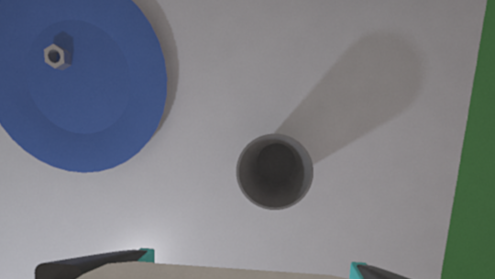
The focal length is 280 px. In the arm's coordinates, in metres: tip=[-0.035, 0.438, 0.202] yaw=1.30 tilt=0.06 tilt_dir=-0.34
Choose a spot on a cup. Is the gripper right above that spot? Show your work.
Cup: pixel (274, 172)
Spot straight below the gripper: (272, 169)
Gap right in the picture ≈ 0.003 m
Gap up in the picture ≈ -0.003 m
Picture right, in the arm's axes = (cos(yaw), sin(yaw)) = (cos(1.30), sin(1.30)) = (0.267, 0.964)
Picture up, in the arm's axes = (-sin(yaw), cos(yaw)) = (-0.964, 0.267)
Move = gap right * picture right + gap up * picture up = 0.003 * (0.267, 0.964) + (-0.003) * (-0.964, 0.267) = (0.004, 0.002) m
Target = tip + move = (-0.035, 0.438) + (0.004, 0.002) = (-0.031, 0.440) m
Distance to move = sqrt(0.004^2 + 0.002^2) = 0.004 m
Lined up (within 0.02 m)? 0.004 < 0.02, so yes
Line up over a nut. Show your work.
Nut: pixel (52, 54)
Spot straight below the gripper: (272, 169)
Gap right in the picture ≈ -0.297 m
Gap up in the picture ≈ 0.138 m
Picture right, in the arm's axes = (cos(yaw), sin(yaw)) = (cos(1.30), sin(1.30)) = (0.267, 0.964)
Picture up, in the arm's axes = (-sin(yaw), cos(yaw)) = (-0.964, 0.267)
Move = gap right * picture right + gap up * picture up = -0.297 * (0.267, 0.964) + 0.138 * (-0.964, 0.267) = (-0.212, -0.249) m
Target = tip + move = (-0.035, 0.438) + (-0.212, -0.249) = (-0.247, 0.189) m
Distance to move = sqrt((-0.212)^2 + (-0.249)^2) = 0.327 m
Lined up before moving (within 0.02 m)? 0.327 >= 0.02, so no
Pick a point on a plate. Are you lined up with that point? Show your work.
Plate: pixel (83, 95)
Spot straight below the gripper: (272, 169)
Gap right in the picture ≈ -0.263 m
Gap up in the picture ≈ 0.087 m
Picture right, in the arm's axes = (cos(yaw), sin(yaw)) = (cos(1.30), sin(1.30)) = (0.267, 0.964)
Picture up, in the arm's axes = (-sin(yaw), cos(yaw)) = (-0.964, 0.267)
Move = gap right * picture right + gap up * picture up = -0.263 * (0.267, 0.964) + 0.087 * (-0.964, 0.267) = (-0.154, -0.230) m
Target = tip + move = (-0.035, 0.438) + (-0.154, -0.230) = (-0.189, 0.208) m
Distance to move = sqrt((-0.154)^2 + (-0.230)^2) = 0.277 m
Lined up (within 0.02 m)? 0.277 >= 0.02, so no
